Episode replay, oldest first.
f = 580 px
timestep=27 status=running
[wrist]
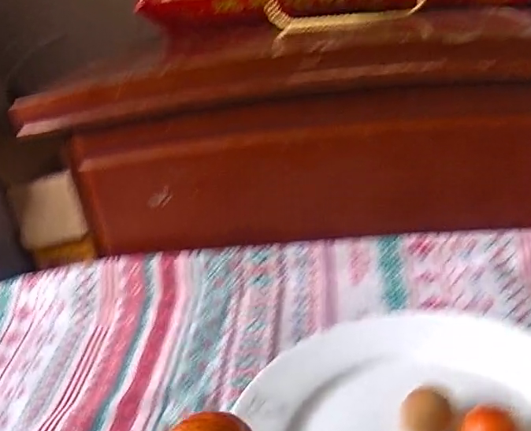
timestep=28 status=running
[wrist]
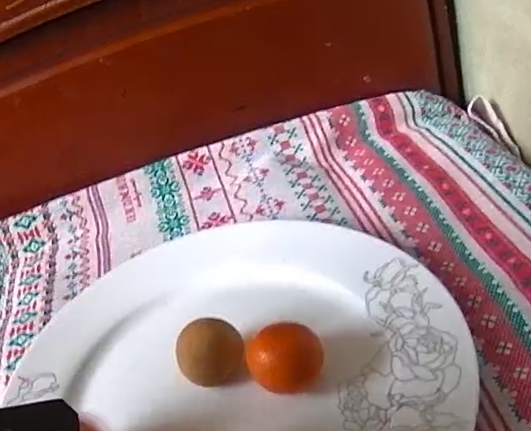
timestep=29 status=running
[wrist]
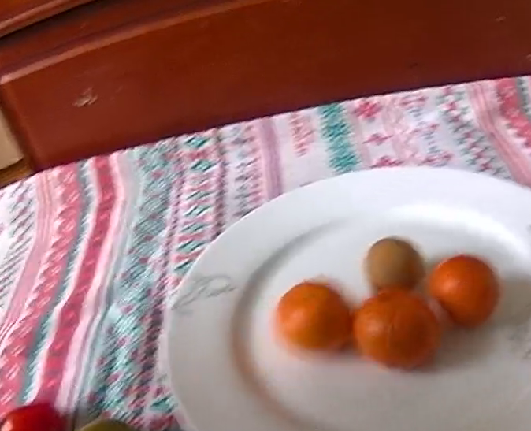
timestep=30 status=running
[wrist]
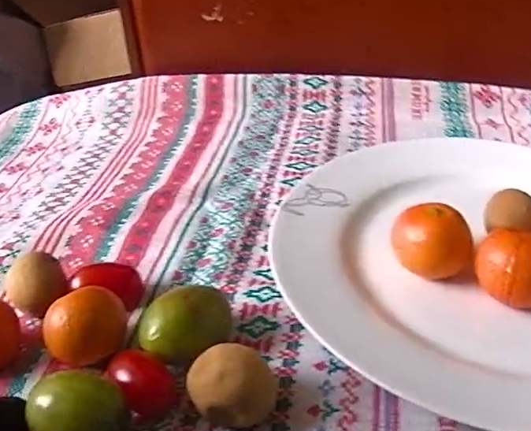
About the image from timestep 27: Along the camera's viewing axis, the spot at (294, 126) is 0.406 metres out.
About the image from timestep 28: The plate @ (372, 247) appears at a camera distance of 0.274 metres.
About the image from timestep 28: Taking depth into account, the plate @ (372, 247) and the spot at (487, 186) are 0.084 metres apart.
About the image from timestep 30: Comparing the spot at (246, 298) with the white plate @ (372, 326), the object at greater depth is the spot at (246, 298).
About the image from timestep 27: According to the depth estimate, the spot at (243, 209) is 0.437 metres from the camera.
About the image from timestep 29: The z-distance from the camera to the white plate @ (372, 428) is 0.204 metres.
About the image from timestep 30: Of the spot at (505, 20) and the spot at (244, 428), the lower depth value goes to the spot at (244, 428).
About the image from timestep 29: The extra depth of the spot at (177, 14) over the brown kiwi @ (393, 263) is 0.126 metres.
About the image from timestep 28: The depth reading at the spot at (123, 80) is 0.355 metres.
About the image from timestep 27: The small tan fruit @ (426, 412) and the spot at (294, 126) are 0.219 metres apart.
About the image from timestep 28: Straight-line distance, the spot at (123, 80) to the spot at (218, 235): 0.125 metres.
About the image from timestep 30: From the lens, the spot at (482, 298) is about 0.217 metres away.
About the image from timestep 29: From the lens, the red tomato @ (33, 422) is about 0.231 metres away.
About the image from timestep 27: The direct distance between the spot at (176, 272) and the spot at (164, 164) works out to 0.082 metres.
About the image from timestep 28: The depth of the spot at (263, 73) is 0.372 metres.
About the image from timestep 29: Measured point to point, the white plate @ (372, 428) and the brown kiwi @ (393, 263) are 0.073 metres apart.
